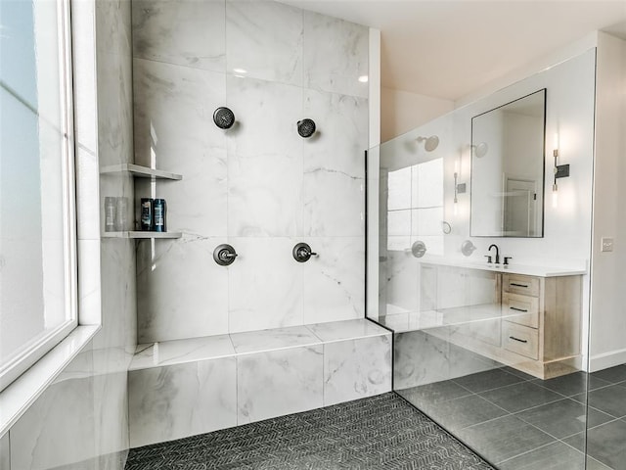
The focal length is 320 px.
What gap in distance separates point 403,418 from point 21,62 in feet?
7.68

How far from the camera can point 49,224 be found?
1006 millimetres

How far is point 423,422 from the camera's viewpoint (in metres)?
1.92

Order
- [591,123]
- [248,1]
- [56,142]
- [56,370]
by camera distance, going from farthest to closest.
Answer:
[248,1] → [591,123] → [56,142] → [56,370]

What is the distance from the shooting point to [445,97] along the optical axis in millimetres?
3916

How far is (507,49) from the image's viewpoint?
2867 millimetres

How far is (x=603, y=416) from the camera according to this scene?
1.89 meters

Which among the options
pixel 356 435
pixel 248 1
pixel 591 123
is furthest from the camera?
pixel 248 1

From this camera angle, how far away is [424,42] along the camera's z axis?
9.10 ft

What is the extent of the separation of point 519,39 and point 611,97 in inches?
33.8

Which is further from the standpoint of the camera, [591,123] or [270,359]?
[270,359]

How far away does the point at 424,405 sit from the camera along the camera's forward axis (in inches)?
79.8

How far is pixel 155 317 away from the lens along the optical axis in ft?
6.56

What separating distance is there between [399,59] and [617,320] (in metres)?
2.66

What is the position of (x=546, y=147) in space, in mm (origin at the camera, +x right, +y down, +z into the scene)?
(1016, -381, 1391)

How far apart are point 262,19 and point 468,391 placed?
8.92 feet

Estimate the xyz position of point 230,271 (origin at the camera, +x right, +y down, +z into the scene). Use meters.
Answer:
(-0.56, 0.25, 2.17)

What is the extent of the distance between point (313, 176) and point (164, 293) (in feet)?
4.25

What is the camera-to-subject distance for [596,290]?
4.82 feet

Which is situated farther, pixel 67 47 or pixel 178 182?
pixel 178 182

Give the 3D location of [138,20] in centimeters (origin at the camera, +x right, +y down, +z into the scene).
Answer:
(-107, -132, 196)

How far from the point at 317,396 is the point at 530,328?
127 cm

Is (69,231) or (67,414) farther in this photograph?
(69,231)
